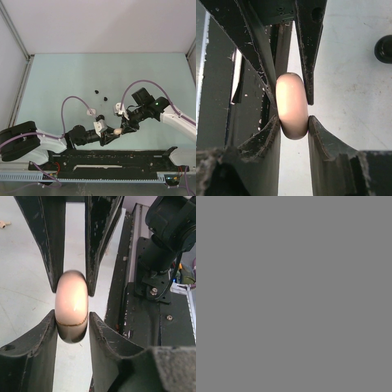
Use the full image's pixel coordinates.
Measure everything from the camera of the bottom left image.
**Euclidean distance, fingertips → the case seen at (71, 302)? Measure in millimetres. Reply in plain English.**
Something like 38 mm.

